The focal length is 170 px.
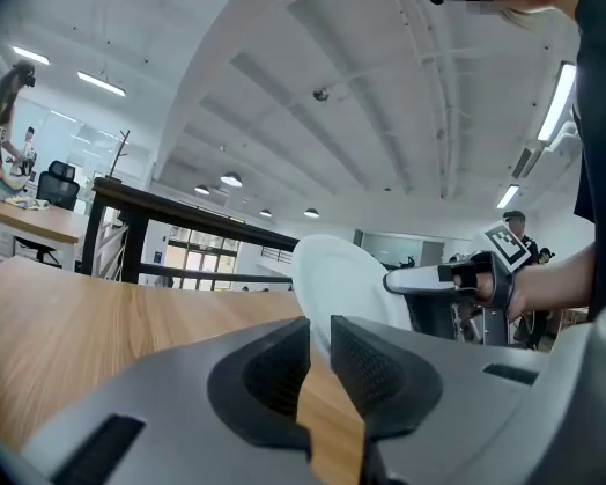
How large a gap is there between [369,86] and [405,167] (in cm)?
276.1

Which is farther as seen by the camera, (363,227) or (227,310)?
(363,227)

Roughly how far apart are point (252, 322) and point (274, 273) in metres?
9.449

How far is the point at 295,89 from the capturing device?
2.764m

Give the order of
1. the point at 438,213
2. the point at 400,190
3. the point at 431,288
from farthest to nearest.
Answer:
1. the point at 400,190
2. the point at 438,213
3. the point at 431,288

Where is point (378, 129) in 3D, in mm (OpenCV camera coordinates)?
(1551, -2383, 3040)

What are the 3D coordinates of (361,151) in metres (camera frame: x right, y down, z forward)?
(1.555, -2.490, 4.230)

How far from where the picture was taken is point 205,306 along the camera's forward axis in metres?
0.463

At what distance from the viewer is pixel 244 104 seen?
10.998ft

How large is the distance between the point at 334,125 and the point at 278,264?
285.83 inches

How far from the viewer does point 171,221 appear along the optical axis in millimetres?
562

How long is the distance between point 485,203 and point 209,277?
271.53 inches

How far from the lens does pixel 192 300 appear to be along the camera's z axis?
0.468 m

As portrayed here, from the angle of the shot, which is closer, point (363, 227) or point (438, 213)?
point (438, 213)

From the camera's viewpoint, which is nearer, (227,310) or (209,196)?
(227,310)

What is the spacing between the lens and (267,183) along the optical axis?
24.342 ft

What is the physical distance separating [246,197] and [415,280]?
8.713m

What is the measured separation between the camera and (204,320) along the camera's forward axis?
385 mm

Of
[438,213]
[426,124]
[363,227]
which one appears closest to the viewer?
[426,124]

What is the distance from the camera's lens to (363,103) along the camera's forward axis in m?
2.513

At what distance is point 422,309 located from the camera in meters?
0.184

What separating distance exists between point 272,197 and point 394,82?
7545mm

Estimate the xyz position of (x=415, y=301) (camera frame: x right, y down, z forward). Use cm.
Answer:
(13.9, 7.7, 19.0)
